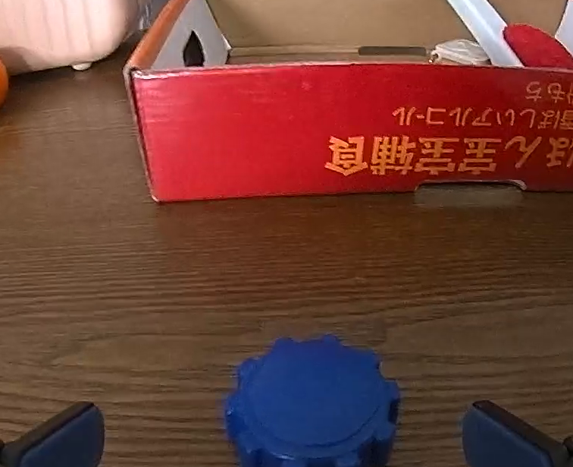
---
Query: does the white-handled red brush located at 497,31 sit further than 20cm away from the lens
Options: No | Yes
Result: Yes
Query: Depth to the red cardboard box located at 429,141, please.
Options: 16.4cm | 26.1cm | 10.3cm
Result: 26.1cm
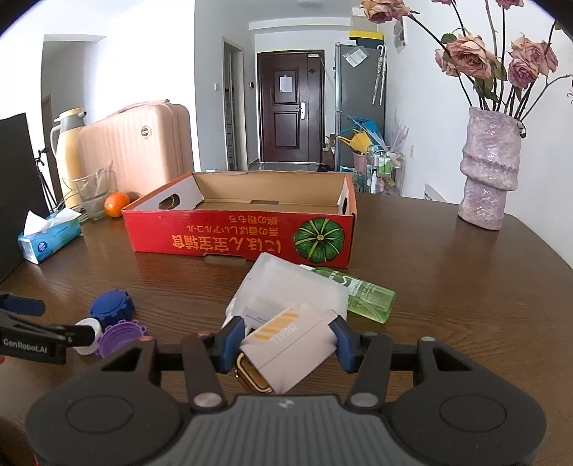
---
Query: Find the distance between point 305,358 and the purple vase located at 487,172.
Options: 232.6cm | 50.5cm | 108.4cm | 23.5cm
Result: 50.5cm
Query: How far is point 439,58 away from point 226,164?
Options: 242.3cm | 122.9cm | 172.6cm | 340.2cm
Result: 340.2cm
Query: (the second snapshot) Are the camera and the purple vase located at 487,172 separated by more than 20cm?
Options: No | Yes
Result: Yes
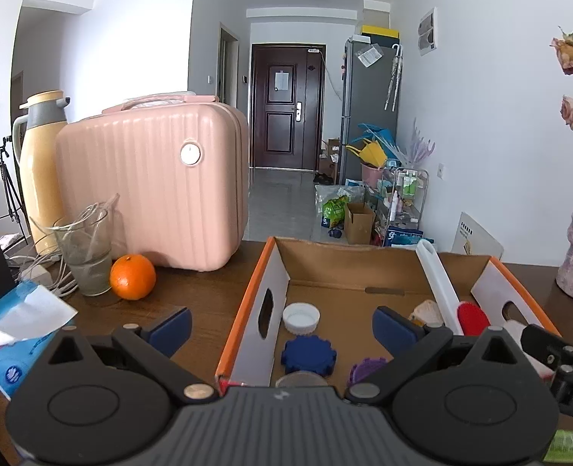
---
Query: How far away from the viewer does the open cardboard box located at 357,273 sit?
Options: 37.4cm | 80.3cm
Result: 37.4cm
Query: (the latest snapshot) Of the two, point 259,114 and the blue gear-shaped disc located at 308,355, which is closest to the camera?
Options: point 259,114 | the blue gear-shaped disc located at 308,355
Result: the blue gear-shaped disc located at 308,355
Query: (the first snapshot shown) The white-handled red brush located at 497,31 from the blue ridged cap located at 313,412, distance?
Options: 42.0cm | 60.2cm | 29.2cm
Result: 29.2cm
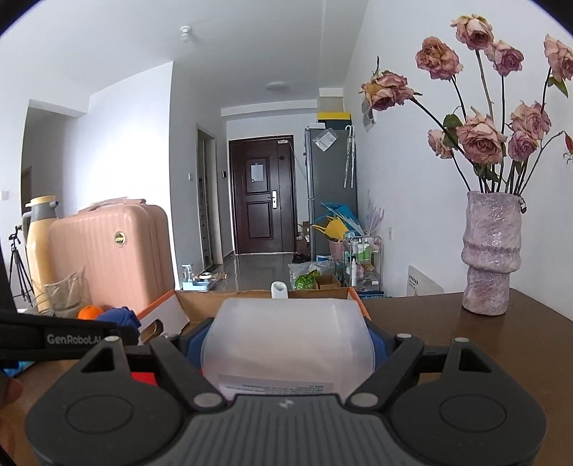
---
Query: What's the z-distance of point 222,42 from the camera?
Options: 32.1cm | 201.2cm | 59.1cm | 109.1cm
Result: 201.2cm
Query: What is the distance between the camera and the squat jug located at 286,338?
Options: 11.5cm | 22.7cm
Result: 11.5cm
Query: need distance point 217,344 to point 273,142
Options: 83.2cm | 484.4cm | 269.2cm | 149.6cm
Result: 484.4cm
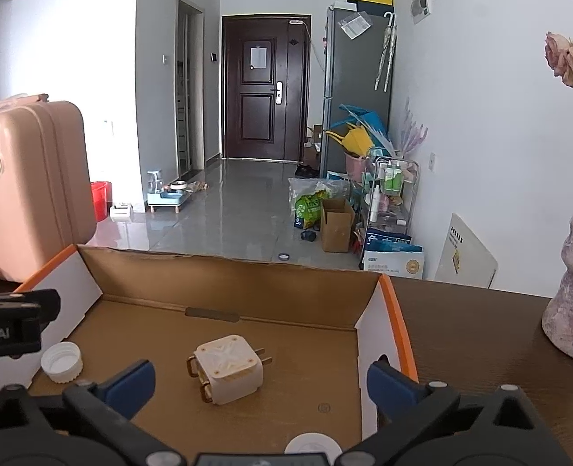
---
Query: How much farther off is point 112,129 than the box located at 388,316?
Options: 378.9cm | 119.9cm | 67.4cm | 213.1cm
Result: 213.1cm
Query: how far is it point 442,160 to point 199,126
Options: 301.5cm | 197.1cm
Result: 301.5cm
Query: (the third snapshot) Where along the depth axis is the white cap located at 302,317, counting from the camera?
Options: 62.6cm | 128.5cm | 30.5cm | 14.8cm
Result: 30.5cm
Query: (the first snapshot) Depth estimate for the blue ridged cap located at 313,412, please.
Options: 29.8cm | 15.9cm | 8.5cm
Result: 15.9cm
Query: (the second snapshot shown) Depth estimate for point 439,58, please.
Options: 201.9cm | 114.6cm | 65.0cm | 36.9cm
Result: 36.9cm
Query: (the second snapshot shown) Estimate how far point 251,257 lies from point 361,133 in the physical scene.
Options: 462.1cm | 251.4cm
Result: 251.4cm
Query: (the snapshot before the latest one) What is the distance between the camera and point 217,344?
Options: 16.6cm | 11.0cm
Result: 11.0cm
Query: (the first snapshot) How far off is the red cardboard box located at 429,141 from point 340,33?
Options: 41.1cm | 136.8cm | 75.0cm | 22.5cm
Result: 22.5cm
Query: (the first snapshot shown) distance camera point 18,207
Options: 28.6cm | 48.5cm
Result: 28.6cm
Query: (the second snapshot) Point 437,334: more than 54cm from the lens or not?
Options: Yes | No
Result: No
